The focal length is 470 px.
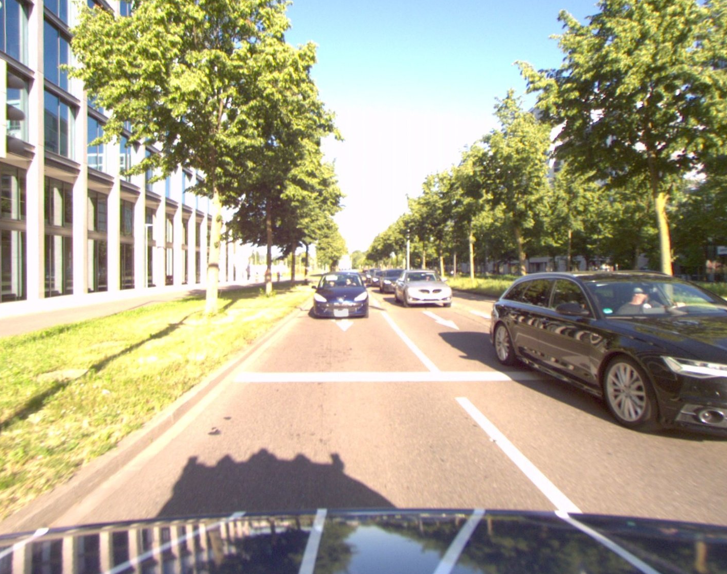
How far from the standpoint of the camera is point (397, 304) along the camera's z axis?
20841 millimetres

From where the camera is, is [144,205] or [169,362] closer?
[169,362]

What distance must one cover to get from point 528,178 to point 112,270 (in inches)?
962

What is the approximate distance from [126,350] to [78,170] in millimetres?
20279

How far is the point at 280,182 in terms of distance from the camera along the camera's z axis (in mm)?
20543

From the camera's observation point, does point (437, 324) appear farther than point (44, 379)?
Yes

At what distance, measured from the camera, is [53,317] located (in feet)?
51.5

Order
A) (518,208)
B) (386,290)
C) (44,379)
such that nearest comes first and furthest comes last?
(44,379)
(518,208)
(386,290)

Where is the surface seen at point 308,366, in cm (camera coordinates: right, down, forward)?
(-98, 138, 802)

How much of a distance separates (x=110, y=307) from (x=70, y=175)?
9360 millimetres

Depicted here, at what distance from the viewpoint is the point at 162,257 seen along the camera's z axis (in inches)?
1395

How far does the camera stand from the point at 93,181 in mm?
25374

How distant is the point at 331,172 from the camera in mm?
34110

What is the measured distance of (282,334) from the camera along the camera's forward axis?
1197 cm

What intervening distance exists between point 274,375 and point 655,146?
12.1 meters

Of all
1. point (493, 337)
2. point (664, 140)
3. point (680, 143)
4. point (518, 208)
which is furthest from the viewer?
point (518, 208)

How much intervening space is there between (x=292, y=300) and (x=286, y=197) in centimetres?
469

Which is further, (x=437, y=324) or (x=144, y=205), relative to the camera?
(x=144, y=205)

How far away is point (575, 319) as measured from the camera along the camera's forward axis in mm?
5713

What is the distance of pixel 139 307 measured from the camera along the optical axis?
1950 cm

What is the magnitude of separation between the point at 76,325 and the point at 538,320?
13.5 m

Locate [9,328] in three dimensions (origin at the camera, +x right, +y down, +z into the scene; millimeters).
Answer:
(-10526, 1255, 12958)

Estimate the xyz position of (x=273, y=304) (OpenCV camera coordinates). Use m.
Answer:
(-3.83, 0.73, 19.27)
